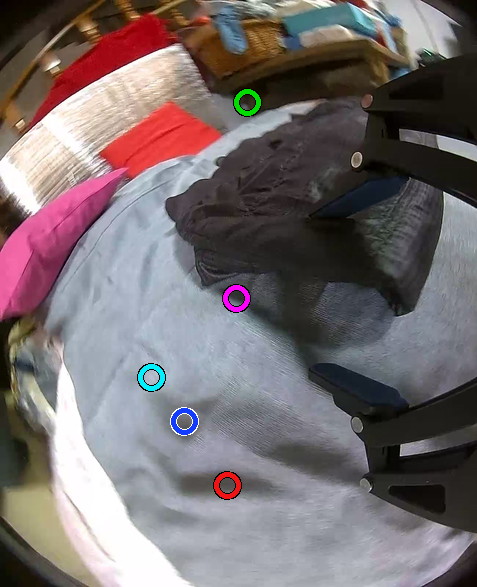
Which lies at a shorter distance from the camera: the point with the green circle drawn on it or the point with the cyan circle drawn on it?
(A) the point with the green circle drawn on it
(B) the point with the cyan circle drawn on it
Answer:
(B) the point with the cyan circle drawn on it
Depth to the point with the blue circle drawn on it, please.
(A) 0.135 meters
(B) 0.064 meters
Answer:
(A) 0.135 meters
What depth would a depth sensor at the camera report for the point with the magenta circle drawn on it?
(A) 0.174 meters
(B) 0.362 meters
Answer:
(A) 0.174 meters
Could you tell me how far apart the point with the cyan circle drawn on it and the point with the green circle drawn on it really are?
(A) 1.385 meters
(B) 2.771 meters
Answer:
(A) 1.385 meters
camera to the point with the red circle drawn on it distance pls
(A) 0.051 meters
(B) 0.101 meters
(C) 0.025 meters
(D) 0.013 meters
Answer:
(B) 0.101 meters
